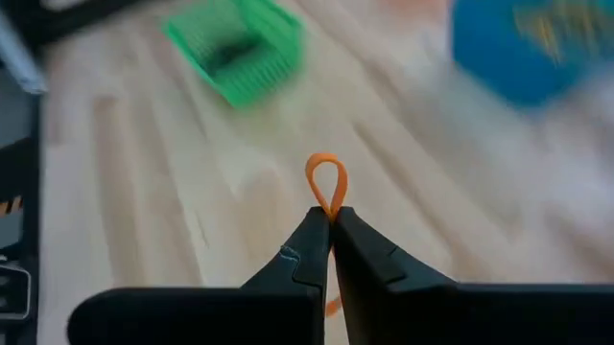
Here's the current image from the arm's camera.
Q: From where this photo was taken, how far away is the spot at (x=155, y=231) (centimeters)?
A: 28.2
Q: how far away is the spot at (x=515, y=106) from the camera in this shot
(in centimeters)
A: 27.4
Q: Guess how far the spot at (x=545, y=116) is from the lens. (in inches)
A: 10.4
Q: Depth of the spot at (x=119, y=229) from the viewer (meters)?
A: 0.290
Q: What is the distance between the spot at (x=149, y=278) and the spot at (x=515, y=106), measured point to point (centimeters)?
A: 34.9
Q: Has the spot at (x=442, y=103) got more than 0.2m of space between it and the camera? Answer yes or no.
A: Yes.
